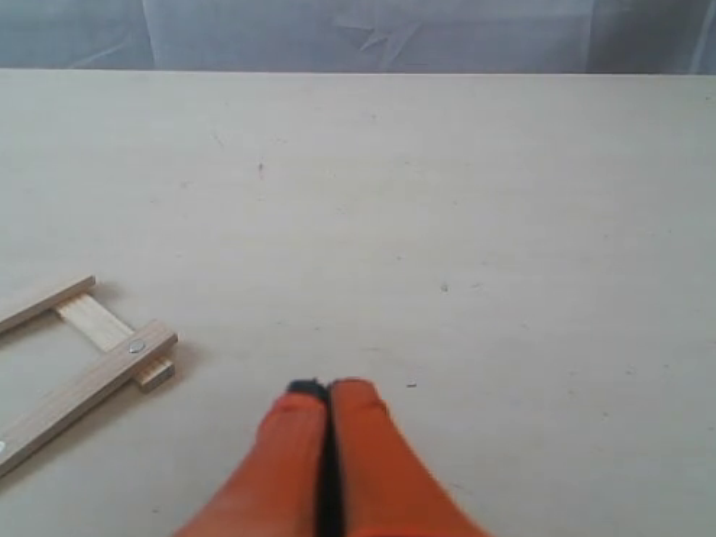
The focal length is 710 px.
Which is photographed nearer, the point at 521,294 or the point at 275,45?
the point at 521,294

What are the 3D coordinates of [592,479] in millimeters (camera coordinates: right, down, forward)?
(101, 91, 316)

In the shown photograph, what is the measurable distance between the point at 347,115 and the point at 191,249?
22.0 centimetres

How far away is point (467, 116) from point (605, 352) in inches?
11.24

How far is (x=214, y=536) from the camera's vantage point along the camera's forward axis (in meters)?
0.07

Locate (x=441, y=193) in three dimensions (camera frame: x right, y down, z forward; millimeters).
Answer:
(59, -53, 503)

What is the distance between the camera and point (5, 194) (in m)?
0.50

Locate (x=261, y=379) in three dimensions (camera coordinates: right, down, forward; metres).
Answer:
(-0.049, 0.056, 0.360)

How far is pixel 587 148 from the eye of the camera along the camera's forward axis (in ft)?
1.83

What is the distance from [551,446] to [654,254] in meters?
0.17

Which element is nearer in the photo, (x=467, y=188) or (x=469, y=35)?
(x=467, y=188)

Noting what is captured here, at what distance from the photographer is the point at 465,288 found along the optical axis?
1.373 feet

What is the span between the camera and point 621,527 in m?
0.30

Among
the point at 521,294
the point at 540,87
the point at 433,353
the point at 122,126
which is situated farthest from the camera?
the point at 540,87

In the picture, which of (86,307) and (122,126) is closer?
(86,307)

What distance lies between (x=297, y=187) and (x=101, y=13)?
430mm

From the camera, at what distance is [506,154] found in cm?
55.0

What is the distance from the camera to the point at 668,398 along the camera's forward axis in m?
0.35

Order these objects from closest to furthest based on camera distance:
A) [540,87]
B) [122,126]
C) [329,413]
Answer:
[329,413]
[122,126]
[540,87]

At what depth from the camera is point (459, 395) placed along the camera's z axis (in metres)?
0.35

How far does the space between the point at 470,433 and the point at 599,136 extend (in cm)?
33.0

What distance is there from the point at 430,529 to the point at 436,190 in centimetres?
44.1

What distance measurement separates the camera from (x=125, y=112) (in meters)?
0.61
